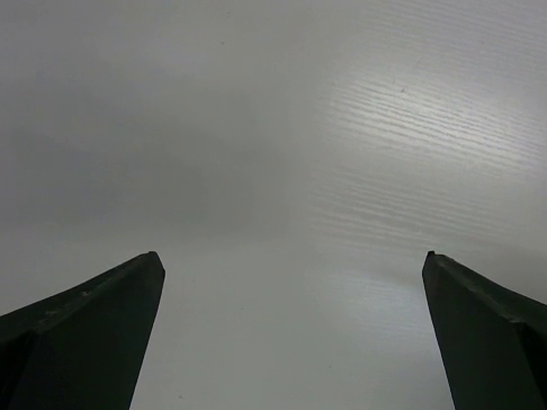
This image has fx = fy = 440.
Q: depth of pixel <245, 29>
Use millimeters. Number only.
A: 271
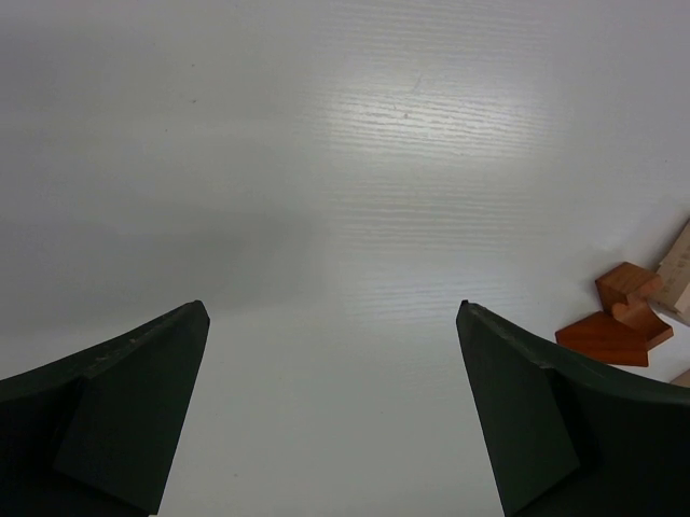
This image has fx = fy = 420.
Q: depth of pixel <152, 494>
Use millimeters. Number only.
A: 108
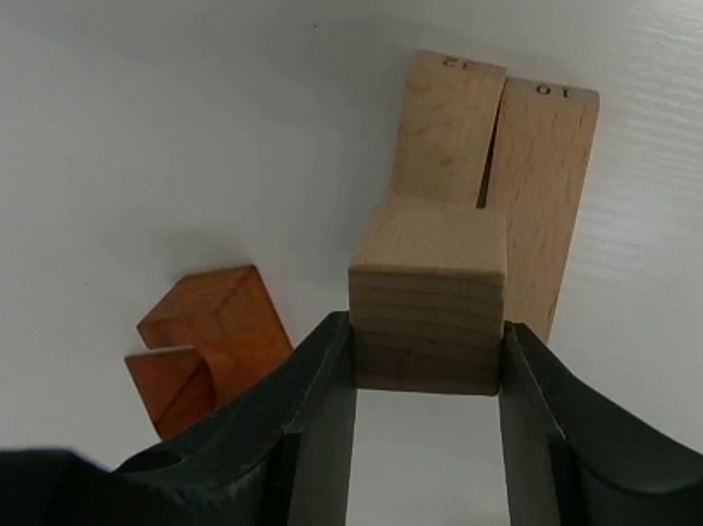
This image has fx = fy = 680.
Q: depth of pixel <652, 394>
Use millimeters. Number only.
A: 211
